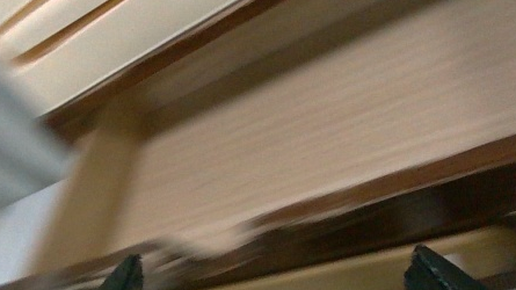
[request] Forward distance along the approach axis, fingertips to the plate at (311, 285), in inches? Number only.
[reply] 2.1
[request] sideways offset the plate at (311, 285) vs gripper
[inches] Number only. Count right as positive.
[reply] +1.1
